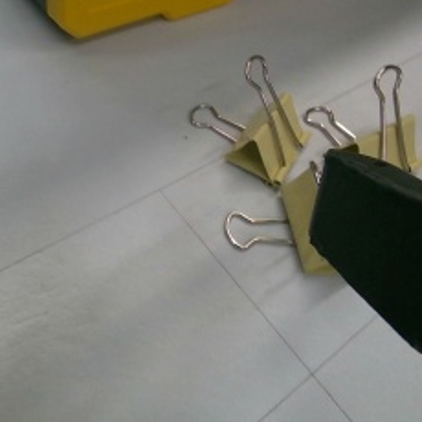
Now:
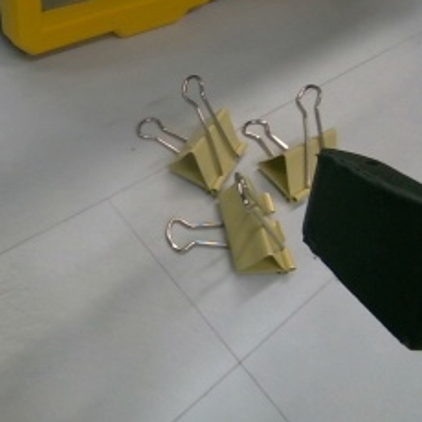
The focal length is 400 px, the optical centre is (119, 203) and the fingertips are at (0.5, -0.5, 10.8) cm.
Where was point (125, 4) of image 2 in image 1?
out of view
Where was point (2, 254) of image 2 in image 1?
[49, 247]
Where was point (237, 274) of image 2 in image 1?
[305, 274]
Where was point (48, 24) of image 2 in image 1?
[95, 5]
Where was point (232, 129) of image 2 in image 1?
[295, 116]
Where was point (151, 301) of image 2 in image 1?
[210, 302]
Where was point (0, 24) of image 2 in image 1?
[46, 6]
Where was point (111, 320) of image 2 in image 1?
[166, 321]
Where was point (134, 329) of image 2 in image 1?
[193, 332]
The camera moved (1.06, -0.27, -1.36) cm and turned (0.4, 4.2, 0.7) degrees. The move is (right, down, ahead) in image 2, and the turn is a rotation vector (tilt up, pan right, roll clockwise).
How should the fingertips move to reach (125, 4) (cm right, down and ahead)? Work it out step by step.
Same point in image 1: out of view, so can't triangulate
Depth by eye ~ 24.7 cm
Right of the camera = (x - centre x) * depth / focal length = (125 - 119) * 24.7 / 400 = 0.4 cm
Down from the camera = (y - centre y) * depth / focal length = (4 - 203) * 24.7 / 400 = -12.3 cm
Offset = (right, down, depth) - fingertips = (0.4, -12.3, 24.7) - (0.5, -0.5, 10.8) = (-0.1, -11.8, 13.9) cm
If I closed now, would that point be between the fingertips? no
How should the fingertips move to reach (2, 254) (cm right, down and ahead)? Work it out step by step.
Same point in image 1: (49, 247)
Lens distortion: small
With the camera's turn undone = (49, 247) rotated by (-0.4, -4.2, -0.7) degrees = (19, 252)
Disparity in x = 19 - 2 = 17 px
Pixels from centre = 19 - 119 = -100 px
Depth = (focal length * move right - pixels from centre * move ahead) / disparity = (400 * 1.06 - (-100) * (-1.36)) / 17 = (424 - 136) / 17 = 288 / 17 = 16.9 cm
Right of the camera = (x - centre x) * depth / focal length = (2 - 119) * 16.9 / 400 = -4.9 cm
Down from the camera = (y - centre y) * depth / focal length = (254 - 203) * 16.9 / 400 = 2.2 cm
Offset = (right, down, depth) - fingertips = (-4.9, 2.2, 16.9) - (0.5, -0.5, 10.8) = (-5.4, 2.7, 6.1) cm
If I closed now, would that point be between the fingertips? no
